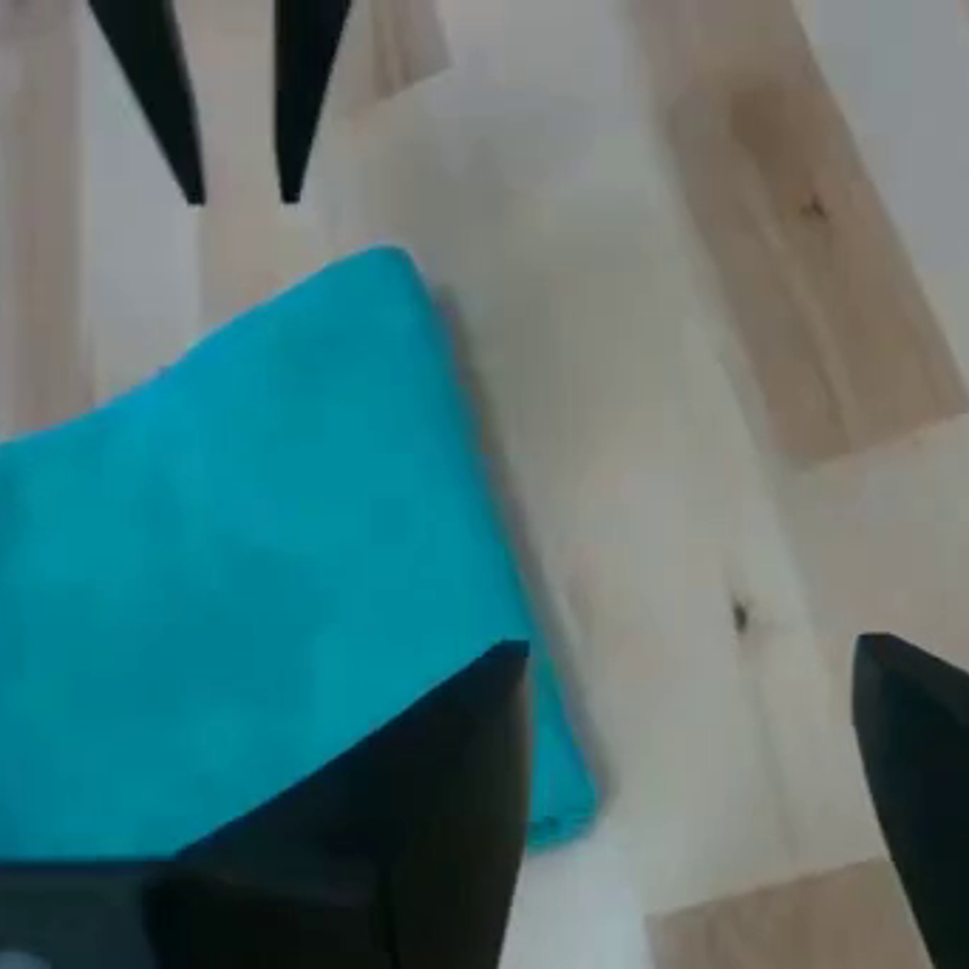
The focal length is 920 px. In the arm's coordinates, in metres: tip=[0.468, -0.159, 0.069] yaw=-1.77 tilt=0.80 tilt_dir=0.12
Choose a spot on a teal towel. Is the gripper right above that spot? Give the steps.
Teal towel: pixel (213, 570)
Spot straight below the gripper: (763, 749)
Error right in the picture ≈ -0.119 m
Error up in the picture ≈ 0.045 m
Picture right, in the arm's axes = (cos(yaw), sin(yaw)) = (cos(-1.77), sin(-1.77)) = (-0.198, -0.980)
Picture up, in the arm's axes = (-sin(yaw), cos(yaw)) = (0.980, -0.198)
Move = error right * picture right + error up * picture up = -0.119 * (-0.198, -0.980) + 0.045 * (0.980, -0.198) = (0.068, 0.108) m
New position = tip + move = (0.468, -0.159) + (0.068, 0.108) = (0.536, -0.051) m
Length of the move = sqrt(0.068^2 + 0.108^2) = 0.128 m
Lined up (within 0.02 m)? 0.128 >= 0.02, so no
